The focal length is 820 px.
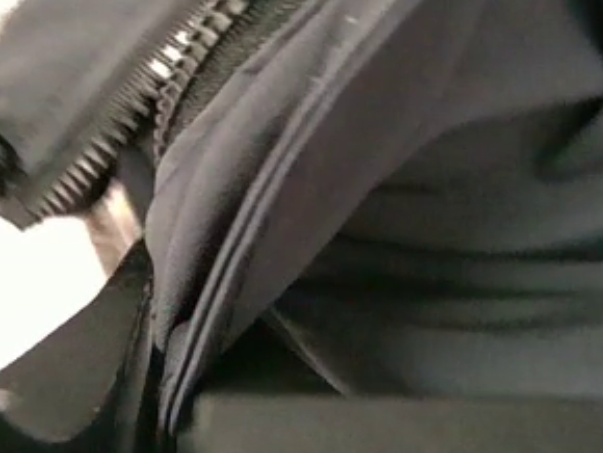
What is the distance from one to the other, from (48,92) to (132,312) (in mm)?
67

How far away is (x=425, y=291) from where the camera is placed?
0.744 ft

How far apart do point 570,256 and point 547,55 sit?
5.3 centimetres

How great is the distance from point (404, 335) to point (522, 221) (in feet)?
0.141

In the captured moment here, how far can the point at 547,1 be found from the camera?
0.672 feet

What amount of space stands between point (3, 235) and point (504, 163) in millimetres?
305

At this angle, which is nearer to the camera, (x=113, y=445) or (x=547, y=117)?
(x=113, y=445)

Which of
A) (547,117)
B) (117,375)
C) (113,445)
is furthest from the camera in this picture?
(547,117)

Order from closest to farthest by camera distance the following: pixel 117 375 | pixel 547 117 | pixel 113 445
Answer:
pixel 113 445
pixel 117 375
pixel 547 117

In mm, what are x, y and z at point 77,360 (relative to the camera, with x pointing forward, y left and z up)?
(86, 24, -14)

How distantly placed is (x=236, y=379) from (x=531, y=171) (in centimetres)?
15.3

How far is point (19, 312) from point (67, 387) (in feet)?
1.173

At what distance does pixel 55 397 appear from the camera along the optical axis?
75 millimetres

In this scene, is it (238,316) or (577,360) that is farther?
(577,360)

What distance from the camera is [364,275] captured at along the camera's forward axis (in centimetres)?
22.7

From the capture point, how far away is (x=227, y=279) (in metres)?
0.101

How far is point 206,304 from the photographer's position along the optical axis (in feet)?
0.335

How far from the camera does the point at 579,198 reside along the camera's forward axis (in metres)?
0.215

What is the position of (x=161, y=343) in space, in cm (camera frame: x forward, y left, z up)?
(9.2, 1.6, -1.3)

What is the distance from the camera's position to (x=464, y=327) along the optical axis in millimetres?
225

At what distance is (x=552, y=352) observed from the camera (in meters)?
0.220

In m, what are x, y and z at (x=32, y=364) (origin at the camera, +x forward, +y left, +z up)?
(0.085, 0.029, -0.015)

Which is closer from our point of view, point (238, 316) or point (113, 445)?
point (113, 445)
